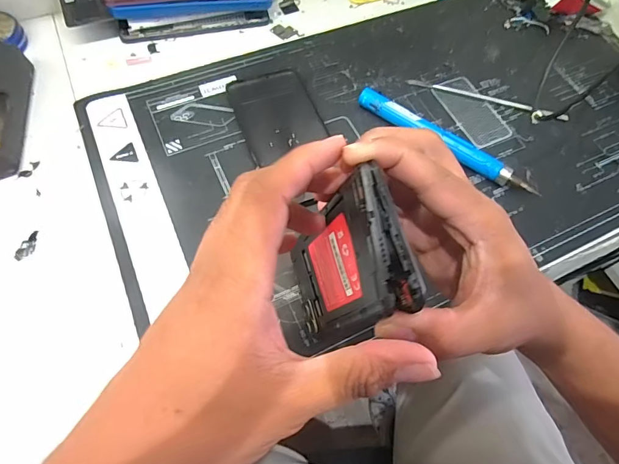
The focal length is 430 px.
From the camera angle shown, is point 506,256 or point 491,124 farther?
point 491,124

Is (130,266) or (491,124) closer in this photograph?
(130,266)

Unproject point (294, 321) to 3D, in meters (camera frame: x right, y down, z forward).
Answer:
(-0.011, 0.068, 0.333)

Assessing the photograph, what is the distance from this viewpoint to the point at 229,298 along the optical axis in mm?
175

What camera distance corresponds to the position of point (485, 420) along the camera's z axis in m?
0.453

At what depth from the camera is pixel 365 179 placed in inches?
7.76

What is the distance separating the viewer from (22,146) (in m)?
0.404

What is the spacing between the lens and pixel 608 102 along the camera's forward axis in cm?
44.3

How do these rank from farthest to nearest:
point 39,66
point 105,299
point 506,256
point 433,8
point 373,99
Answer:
point 433,8, point 39,66, point 373,99, point 105,299, point 506,256

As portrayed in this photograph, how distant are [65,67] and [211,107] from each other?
0.168 m

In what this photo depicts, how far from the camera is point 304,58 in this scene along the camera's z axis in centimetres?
46.5

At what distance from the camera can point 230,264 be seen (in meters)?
0.179

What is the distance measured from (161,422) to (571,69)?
533 millimetres

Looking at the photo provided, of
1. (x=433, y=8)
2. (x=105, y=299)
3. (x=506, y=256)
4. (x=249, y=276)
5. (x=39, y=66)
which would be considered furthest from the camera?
(x=433, y=8)

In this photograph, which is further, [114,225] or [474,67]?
[474,67]

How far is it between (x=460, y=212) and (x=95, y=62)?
429 mm

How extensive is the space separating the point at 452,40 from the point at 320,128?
0.210m

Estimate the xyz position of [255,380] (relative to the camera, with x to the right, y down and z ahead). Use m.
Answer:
(-0.021, 0.057, 0.170)

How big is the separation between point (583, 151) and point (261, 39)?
367 mm

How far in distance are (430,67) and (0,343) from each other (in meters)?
0.451

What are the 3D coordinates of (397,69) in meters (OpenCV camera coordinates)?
(0.098, -0.180, 0.461)

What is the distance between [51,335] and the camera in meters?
0.302

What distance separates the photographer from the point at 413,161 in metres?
0.204
